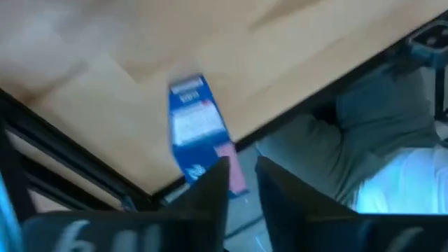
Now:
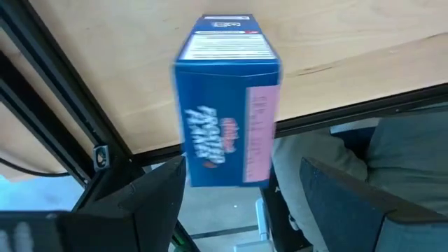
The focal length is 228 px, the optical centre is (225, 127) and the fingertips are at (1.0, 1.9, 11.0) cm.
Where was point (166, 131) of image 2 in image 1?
[168, 168]
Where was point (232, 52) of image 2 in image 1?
[200, 132]
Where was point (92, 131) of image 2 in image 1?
[112, 189]
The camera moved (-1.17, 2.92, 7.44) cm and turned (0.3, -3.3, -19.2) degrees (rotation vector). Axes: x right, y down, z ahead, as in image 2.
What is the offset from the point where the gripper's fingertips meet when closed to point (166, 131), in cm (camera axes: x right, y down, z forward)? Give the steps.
Same point in image 1: (168, 168)
Lens distortion: small
With the camera's turn undone = (168, 168) rotated by (-0.3, 3.3, 19.2) degrees = (171, 150)
Parallax in y = 150 - 131 = 19 px
Pixels from centre = 150 - 127 = 23 px
Depth = (focal length × move down - pixels from centre × move ahead) / parallax = (228 × 2.92 - 23 × 7.44) / 19 = (665.76 - 171.12) / 19 = 494.64 / 19 = 26.0 cm
Right of the camera = (x - centre x) × depth / focal length = (166 - 225) × 26.0 / 228 = -6.7 cm
Down from the camera = (y - centre y) × depth / focal length = (131 - 127) × 26.0 / 228 = 0.5 cm
From the fingertips = (right, down, depth) - fingertips = (-6.7, 0.5, 26.0) - (1.0, 1.9, 11.0) = (-7.7, -1.4, 15.0) cm
Would closing now pinch that exact spot? no
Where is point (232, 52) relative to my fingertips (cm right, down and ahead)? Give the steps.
Same point in image 1: (200, 132)
Lens distortion: small
With the camera's turn undone = (200, 132) rotated by (-0.3, 3.3, 19.2) degrees = (213, 127)
Parallax in y = 127 - 52 = 75 px
Pixels from centre = 127 - 127 = 0 px
Depth = (focal length × move down - pixels from centre × move ahead) / parallax = (228 × 2.92 - 0 × 7.44) / 75 = (665.76 - 0) / 75 = 665.76 / 75 = 8.9 cm
Right of the camera = (x - centre x) × depth / focal length = (232 - 225) × 8.9 / 228 = 0.3 cm
Down from the camera = (y - centre y) × depth / focal length = (52 - 127) × 8.9 / 228 = -2.9 cm
From the fingertips = (right, down, depth) - fingertips = (0.3, -2.9, 8.9) - (1.0, 1.9, 11.0) = (-0.7, -4.8, -2.1) cm
Would closing now pinch that exact spot? no
